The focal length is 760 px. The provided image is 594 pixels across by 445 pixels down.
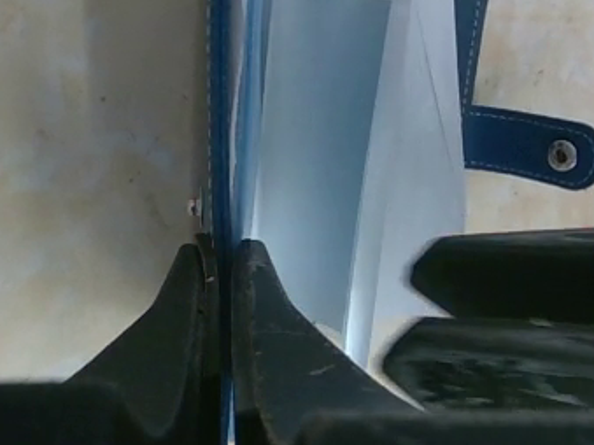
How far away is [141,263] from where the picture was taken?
204 mm

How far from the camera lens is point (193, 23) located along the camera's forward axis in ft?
0.63

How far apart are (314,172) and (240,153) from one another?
72mm

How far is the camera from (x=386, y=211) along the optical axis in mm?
229

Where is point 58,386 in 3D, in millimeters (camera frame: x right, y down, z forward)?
(-11, 7, 34)

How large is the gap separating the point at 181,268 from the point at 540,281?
64mm

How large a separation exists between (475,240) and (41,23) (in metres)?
0.11

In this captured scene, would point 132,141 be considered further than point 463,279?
Yes

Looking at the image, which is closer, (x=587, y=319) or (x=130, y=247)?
(x=587, y=319)

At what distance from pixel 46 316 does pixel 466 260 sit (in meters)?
0.11

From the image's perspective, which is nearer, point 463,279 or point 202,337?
point 202,337

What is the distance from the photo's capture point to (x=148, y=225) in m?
0.20

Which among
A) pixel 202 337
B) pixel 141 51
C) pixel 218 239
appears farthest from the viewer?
pixel 141 51

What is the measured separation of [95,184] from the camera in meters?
0.19

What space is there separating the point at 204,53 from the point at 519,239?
9.8 centimetres

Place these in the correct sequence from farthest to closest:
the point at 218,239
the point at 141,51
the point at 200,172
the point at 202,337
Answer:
the point at 200,172, the point at 141,51, the point at 218,239, the point at 202,337

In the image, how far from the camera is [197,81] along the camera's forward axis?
0.20m

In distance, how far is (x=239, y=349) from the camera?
9.3cm

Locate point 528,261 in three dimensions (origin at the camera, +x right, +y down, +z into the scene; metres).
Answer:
(0.040, 0.007, 0.138)

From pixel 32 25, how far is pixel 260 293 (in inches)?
3.77

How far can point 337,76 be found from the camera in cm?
20.7

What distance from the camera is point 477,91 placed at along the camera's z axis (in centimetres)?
26.0

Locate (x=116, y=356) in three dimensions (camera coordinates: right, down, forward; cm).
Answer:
(-2.1, 1.6, 8.9)
